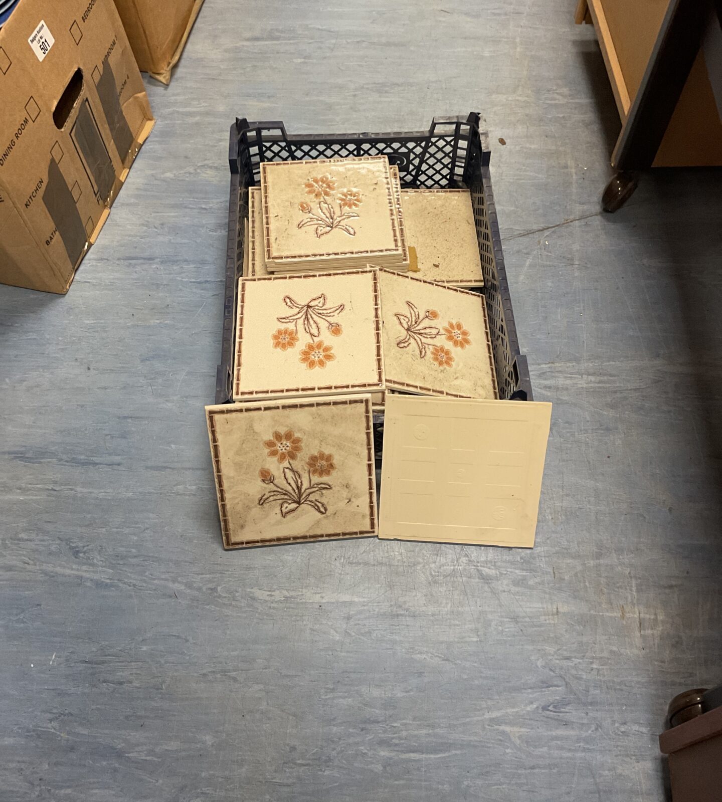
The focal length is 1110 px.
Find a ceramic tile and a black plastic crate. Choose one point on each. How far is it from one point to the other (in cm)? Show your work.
Ceramic tile: pixel (295, 469), depth ≈ 109.7 cm
Black plastic crate: pixel (415, 170), depth ≈ 128.6 cm
Difference in the image plane ≈ 35.9 cm
Depth difference = 128.6 - 109.7 = 18.9 cm
Total distance = √(difference in the image plane² + depth difference²) = √(35.9² + 18.9²) = 40.6 cm
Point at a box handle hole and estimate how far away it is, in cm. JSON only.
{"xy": [68, 99], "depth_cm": 125.5}
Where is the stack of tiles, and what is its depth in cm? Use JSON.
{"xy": [329, 216], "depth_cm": 118.4}
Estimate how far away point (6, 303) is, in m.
1.282
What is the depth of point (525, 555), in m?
1.122
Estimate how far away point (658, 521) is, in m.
1.142
